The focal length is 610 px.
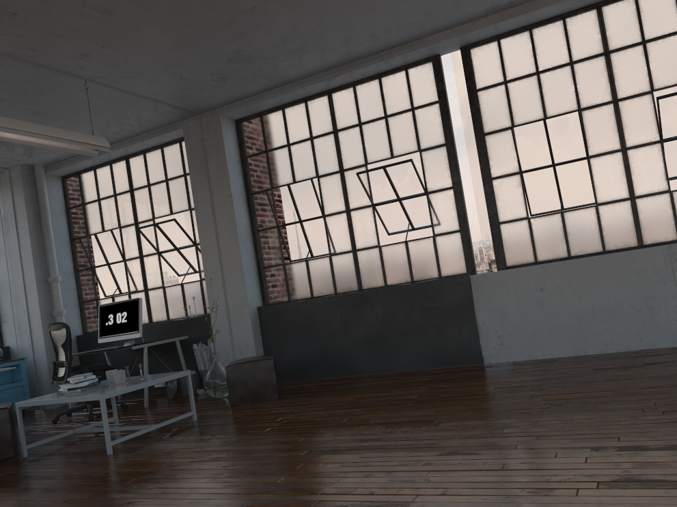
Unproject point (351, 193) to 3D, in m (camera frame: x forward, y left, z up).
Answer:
(6.72, -0.14, 0.66)

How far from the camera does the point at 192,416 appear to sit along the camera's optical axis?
5.28 metres

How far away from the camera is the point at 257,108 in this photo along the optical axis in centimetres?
705

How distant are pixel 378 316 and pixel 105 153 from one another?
166 inches

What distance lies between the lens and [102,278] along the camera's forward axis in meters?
8.47

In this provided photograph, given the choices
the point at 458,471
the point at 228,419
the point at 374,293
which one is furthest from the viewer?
the point at 374,293

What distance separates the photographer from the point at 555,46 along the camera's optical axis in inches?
228

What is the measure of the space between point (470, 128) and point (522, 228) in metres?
27.7

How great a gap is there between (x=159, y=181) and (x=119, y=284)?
162 centimetres

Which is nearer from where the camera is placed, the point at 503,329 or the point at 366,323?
the point at 503,329

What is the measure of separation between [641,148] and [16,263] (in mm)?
7616

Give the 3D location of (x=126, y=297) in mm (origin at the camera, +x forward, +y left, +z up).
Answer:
(8192, 2878, -593)

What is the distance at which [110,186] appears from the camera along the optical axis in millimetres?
8294

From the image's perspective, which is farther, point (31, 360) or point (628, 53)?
point (31, 360)

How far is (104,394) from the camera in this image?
4459 mm

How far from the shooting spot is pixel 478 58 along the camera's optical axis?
6.10 m

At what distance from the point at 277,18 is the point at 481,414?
355 centimetres

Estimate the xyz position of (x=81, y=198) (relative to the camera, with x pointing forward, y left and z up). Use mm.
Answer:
(8512, 3599, 764)

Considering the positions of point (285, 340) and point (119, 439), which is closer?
point (119, 439)

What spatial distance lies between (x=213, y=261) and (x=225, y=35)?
2.76 metres

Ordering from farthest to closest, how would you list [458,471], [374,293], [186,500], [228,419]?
[374,293] → [228,419] → [186,500] → [458,471]

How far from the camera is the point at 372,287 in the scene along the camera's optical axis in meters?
6.60

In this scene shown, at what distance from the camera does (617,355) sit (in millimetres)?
5250
